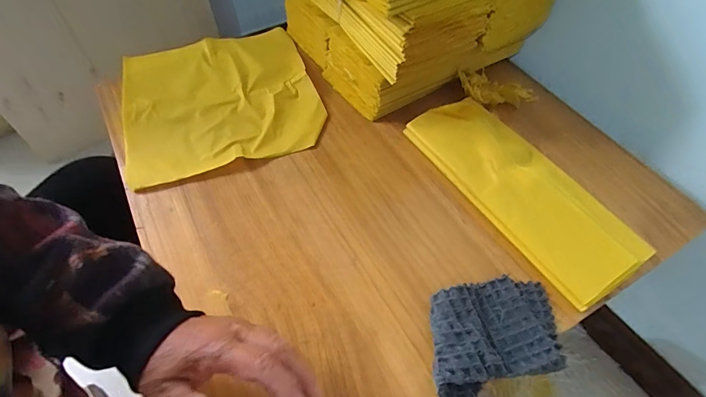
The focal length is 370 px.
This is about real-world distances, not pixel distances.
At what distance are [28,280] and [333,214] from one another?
0.971 feet

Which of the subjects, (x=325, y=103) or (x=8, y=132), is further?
(x=8, y=132)

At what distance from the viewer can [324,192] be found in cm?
49.5

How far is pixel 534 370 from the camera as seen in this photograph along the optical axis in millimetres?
367

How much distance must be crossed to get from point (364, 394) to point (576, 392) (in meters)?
0.653

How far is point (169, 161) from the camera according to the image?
0.518 metres

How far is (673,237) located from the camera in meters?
0.479

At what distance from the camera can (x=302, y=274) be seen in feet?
1.396

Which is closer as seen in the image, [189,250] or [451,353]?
[451,353]

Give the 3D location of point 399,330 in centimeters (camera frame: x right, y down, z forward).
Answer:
(5.0, 14.0, 39.7)

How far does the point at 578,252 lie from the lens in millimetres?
434

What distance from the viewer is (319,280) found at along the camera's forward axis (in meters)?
0.423

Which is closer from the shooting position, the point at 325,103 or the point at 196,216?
the point at 196,216

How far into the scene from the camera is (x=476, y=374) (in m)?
0.353

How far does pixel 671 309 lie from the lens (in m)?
0.714

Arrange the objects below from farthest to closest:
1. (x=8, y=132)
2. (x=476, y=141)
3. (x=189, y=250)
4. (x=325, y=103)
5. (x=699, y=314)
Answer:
(x=8, y=132), (x=699, y=314), (x=325, y=103), (x=476, y=141), (x=189, y=250)

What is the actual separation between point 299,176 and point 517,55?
51.3cm

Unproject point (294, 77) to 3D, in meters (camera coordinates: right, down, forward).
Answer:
(-0.096, -0.197, 0.610)

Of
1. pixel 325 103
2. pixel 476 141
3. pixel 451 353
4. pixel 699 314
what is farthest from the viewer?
pixel 699 314

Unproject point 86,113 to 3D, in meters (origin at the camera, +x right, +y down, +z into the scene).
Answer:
(-0.714, -0.229, 1.003)

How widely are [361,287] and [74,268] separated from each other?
0.861 feet

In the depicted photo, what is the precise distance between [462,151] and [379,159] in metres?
0.115

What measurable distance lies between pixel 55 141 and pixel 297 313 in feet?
3.432
